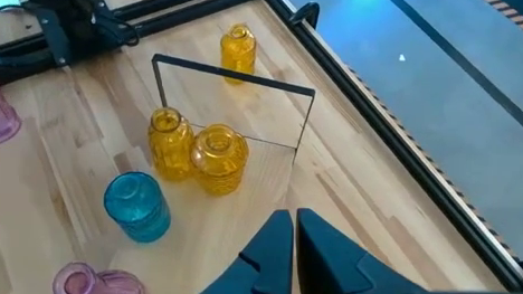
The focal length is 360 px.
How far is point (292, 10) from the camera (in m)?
0.726
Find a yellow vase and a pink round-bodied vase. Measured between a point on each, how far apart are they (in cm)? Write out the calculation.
Yellow vase: pixel (220, 150), depth ≈ 42.8 cm
Pink round-bodied vase: pixel (119, 281), depth ≈ 38.8 cm
Difference in the image plane ≈ 17.7 cm
Depth difference = 42.8 - 38.8 = 4.0 cm
Distance = √(difference in the image plane² + depth difference²) = √(17.7² + 4.0²) = 18.1 cm
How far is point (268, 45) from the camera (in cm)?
70.6
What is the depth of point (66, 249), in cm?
49.9
